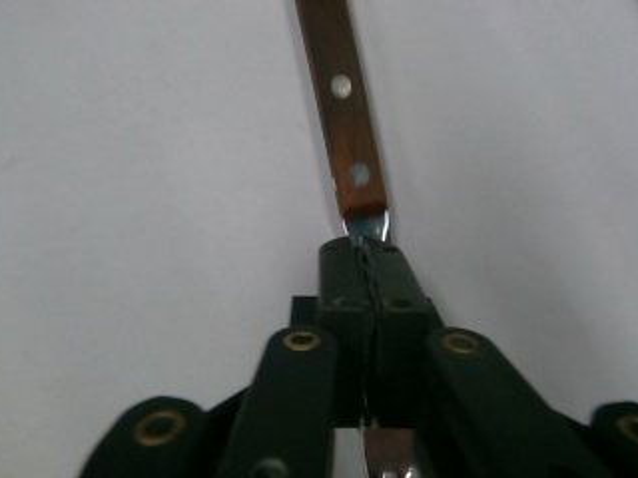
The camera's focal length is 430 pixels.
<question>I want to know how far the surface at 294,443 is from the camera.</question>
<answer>about 50 millimeters</answer>
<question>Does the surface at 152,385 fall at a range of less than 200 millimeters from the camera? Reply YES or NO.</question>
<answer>YES</answer>
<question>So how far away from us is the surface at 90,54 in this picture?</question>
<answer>about 130 millimeters</answer>
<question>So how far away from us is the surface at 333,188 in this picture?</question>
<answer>about 109 millimeters</answer>
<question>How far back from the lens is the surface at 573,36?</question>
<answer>about 132 millimeters</answer>
